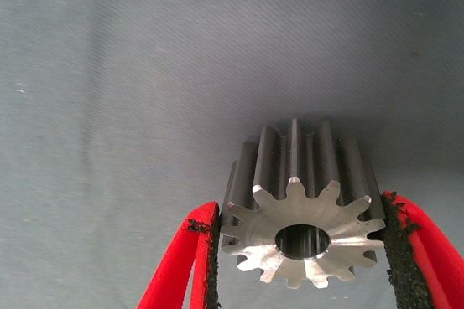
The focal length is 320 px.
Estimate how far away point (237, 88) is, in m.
0.101
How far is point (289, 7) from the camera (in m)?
0.087
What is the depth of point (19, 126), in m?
0.108
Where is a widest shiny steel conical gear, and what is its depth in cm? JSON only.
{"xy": [300, 189], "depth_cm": 7.8}
